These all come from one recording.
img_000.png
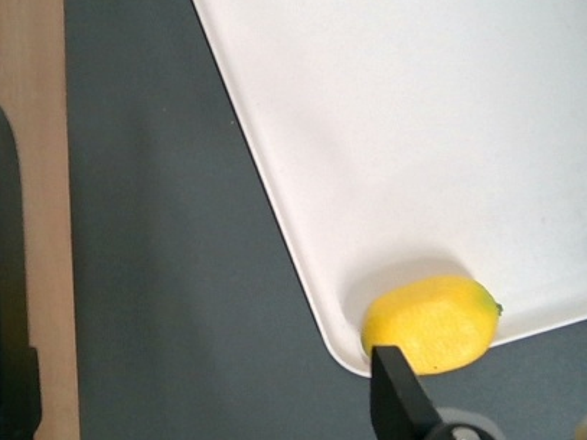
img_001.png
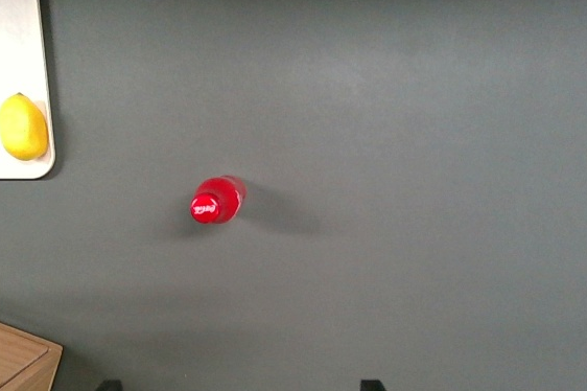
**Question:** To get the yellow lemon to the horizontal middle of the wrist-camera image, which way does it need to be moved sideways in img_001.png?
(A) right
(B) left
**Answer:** (A)

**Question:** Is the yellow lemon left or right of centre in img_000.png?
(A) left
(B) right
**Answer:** (B)

